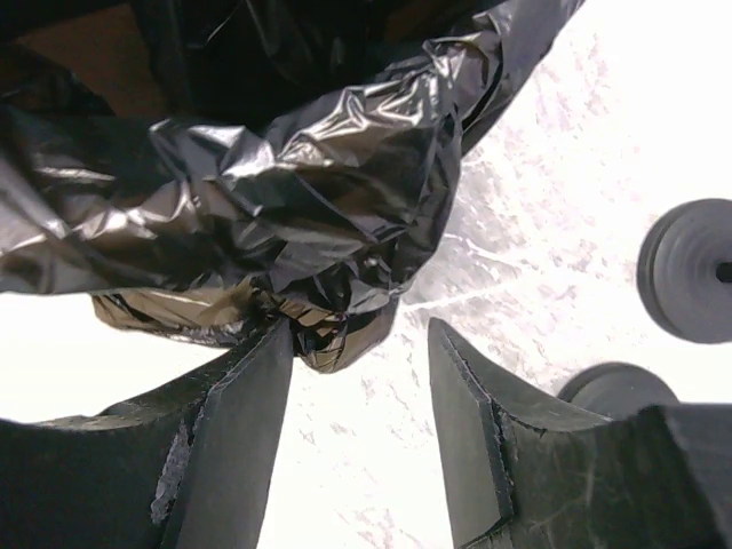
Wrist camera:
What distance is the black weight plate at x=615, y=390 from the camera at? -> about 0.343 meters
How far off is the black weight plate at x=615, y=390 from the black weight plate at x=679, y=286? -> about 0.094 meters
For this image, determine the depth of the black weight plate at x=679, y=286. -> about 0.342 meters
